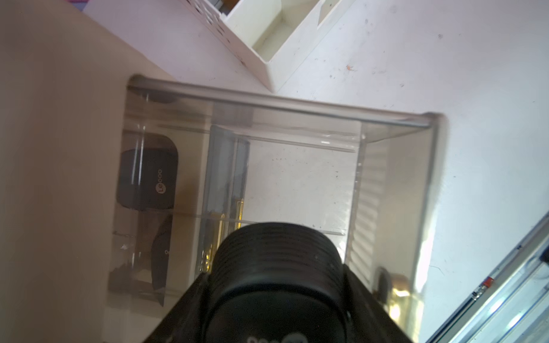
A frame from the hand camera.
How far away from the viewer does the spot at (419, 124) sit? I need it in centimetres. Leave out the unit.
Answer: 8.2
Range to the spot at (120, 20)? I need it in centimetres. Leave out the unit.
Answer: 30.8
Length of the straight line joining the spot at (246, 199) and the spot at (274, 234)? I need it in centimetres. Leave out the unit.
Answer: 22.0
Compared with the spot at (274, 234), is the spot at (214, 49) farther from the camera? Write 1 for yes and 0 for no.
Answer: 1
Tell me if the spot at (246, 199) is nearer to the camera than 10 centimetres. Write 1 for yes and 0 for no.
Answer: 0
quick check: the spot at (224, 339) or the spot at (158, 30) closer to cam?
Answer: spot at (224, 339)
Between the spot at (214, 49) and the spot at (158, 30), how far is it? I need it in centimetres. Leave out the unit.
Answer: 9.5
